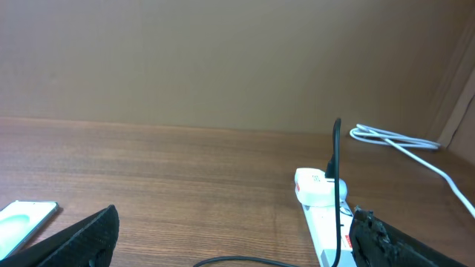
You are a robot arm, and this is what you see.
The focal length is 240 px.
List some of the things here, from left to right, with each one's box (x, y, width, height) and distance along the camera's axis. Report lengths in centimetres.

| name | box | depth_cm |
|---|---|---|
| white power strip | [295, 168, 61, 99] | 34.1 |
| white cable | [350, 124, 125, 94] | 63.1 |

